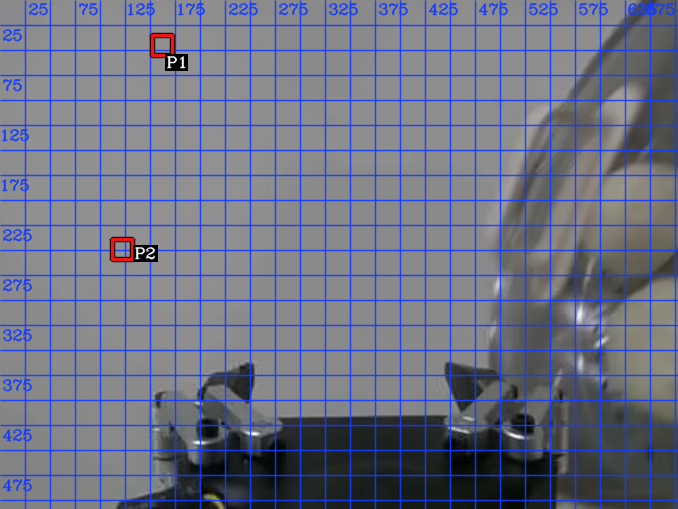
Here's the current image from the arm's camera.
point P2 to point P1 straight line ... 24 cm
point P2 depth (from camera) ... 57 cm
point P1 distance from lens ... 52 cm
